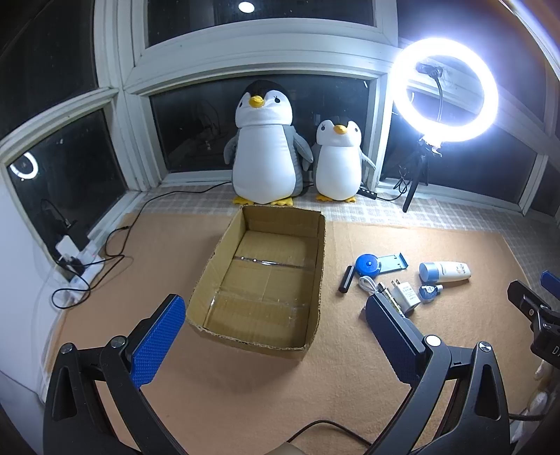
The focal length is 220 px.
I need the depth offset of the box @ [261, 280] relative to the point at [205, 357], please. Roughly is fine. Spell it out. ninety-nine millimetres
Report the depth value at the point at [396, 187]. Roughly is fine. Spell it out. five hundred forty-six millimetres
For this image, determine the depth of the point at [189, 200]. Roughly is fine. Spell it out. five hundred seventy-five millimetres
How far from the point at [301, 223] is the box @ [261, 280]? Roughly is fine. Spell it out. one hundred forty millimetres
